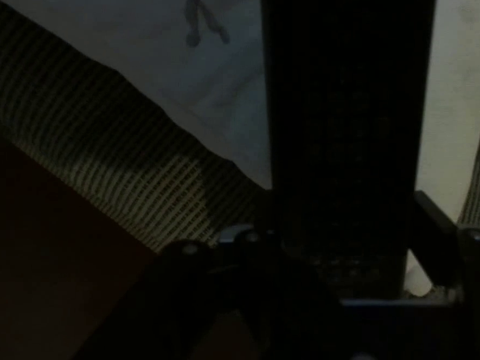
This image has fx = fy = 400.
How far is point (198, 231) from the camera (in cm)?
24.3
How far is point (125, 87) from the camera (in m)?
0.23
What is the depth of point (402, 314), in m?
0.09
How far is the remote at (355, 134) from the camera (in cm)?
12.8
